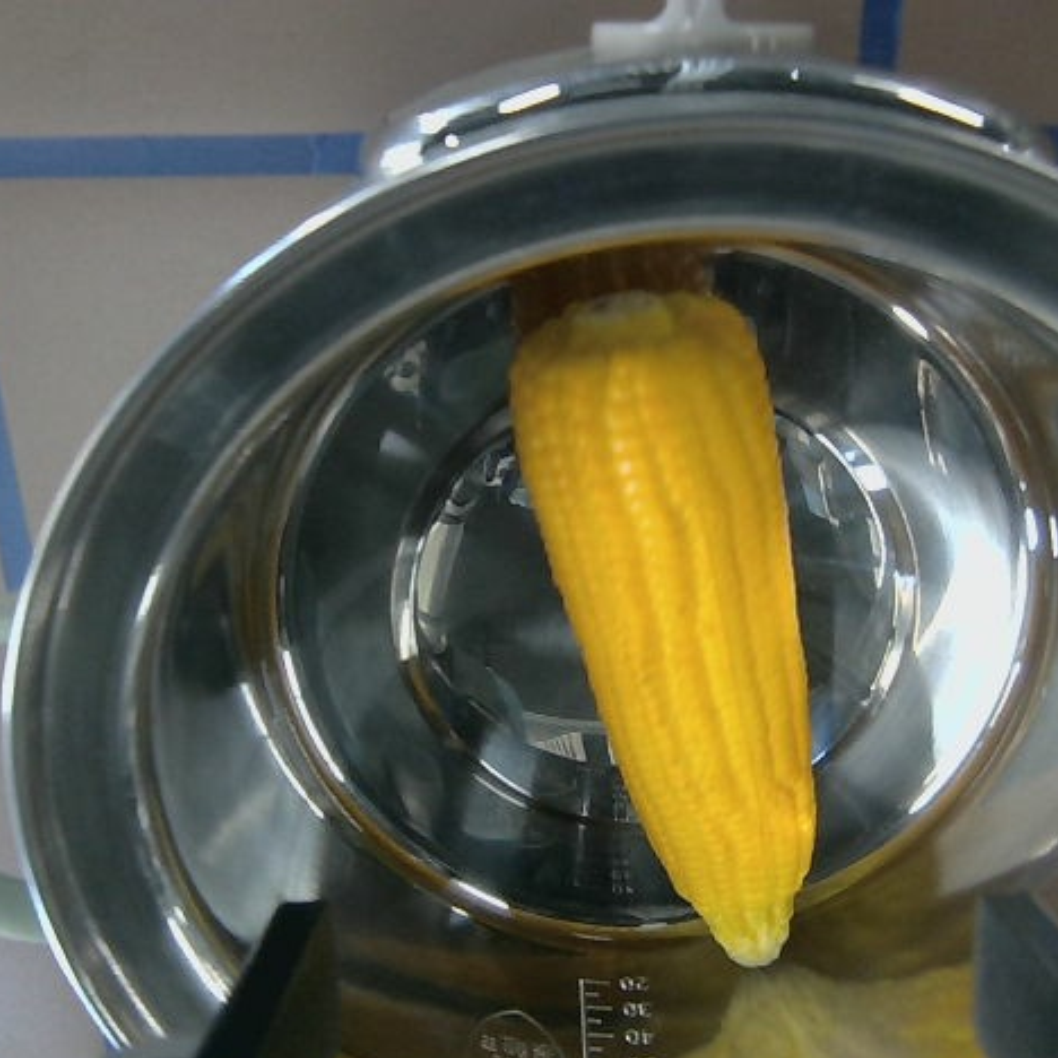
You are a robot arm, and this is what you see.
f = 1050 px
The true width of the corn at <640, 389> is 4.7 cm.
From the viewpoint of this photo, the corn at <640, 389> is 19.9 cm away.
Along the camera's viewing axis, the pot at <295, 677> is 25.1 cm out.
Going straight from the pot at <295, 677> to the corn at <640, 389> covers 11.3 cm.
